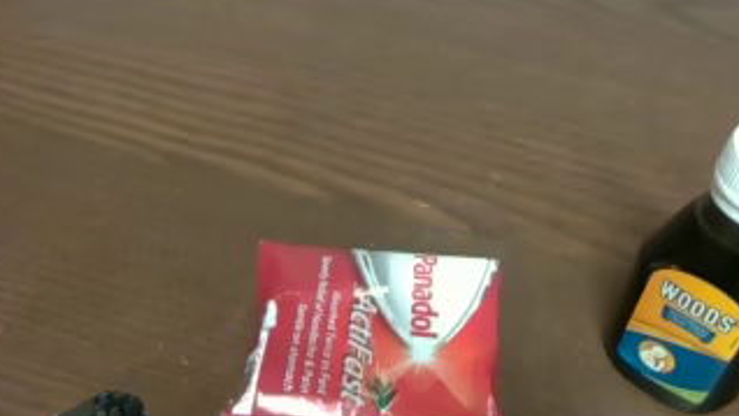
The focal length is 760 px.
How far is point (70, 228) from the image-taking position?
12.76 inches

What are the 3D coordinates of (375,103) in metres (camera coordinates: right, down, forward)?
(0.004, -0.054, 0.391)

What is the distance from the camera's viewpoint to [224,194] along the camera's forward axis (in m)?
0.341

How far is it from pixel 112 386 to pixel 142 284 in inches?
1.72

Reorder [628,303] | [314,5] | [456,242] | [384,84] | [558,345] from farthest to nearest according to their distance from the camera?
[314,5] → [384,84] → [456,242] → [558,345] → [628,303]

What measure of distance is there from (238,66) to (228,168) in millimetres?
79

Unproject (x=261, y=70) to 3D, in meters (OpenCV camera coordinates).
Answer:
(-0.055, -0.072, 0.406)

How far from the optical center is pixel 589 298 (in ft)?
1.000

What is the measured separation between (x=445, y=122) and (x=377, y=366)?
0.565 ft

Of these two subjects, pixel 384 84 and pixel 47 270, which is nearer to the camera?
pixel 47 270

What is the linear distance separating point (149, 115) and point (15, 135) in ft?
0.185

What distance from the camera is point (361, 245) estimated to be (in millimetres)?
322

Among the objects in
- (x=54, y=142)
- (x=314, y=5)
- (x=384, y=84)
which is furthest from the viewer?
(x=314, y=5)

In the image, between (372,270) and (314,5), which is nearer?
(372,270)

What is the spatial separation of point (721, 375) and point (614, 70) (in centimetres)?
22.5

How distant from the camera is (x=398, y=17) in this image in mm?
449

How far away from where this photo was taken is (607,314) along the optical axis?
29.9 cm

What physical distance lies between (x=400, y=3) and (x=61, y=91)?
0.195 m

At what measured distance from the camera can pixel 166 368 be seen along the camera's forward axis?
0.280 m

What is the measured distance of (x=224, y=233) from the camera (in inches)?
12.77

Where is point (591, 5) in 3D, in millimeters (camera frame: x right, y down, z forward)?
(146, -133, 476)

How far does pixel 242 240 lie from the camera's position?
12.71 inches

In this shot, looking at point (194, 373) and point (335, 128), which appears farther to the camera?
point (335, 128)
